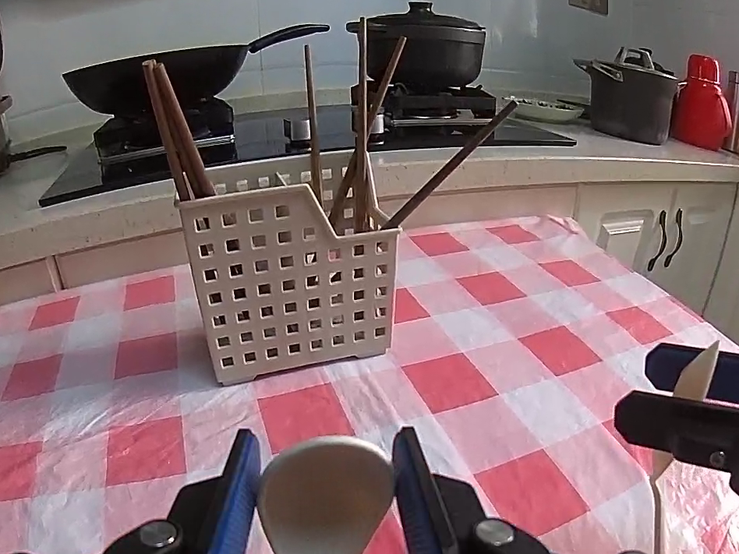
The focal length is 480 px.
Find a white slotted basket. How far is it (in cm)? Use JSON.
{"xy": [291, 293], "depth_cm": 33.3}
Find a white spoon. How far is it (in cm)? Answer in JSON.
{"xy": [327, 493], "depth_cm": 11.9}
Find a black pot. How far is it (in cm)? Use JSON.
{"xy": [443, 54], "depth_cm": 68.1}
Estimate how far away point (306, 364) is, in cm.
37.2
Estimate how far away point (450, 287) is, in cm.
47.8
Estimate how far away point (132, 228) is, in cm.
48.2
